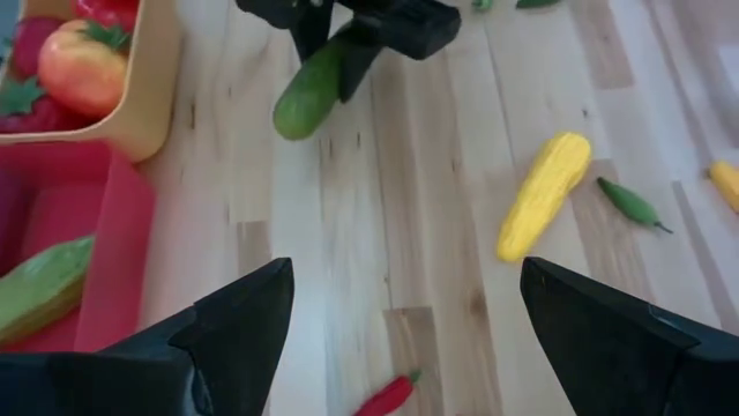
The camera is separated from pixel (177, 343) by 6 cm.
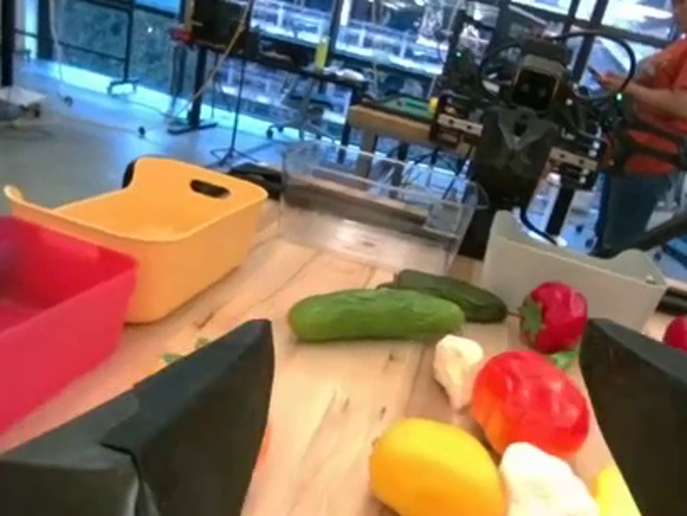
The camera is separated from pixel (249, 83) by 422 cm.
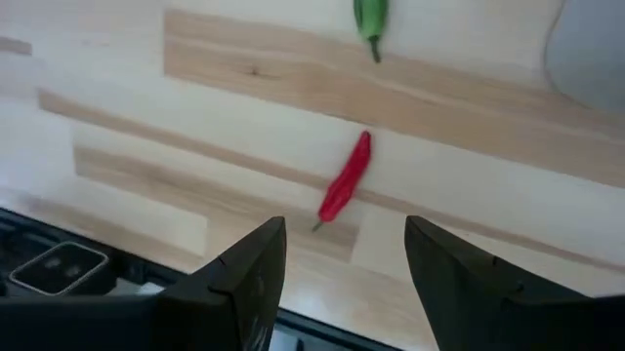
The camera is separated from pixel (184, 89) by 19 cm.
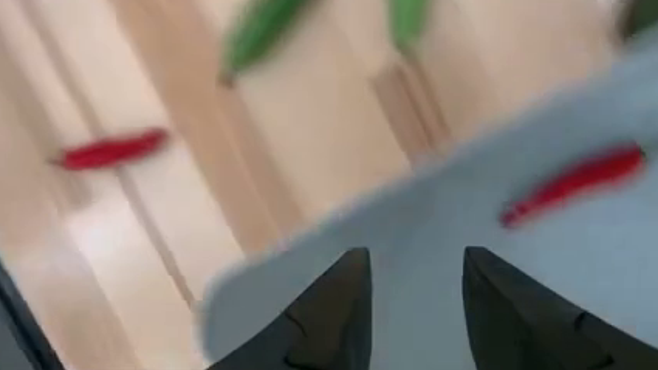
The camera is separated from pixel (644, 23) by 15 cm.
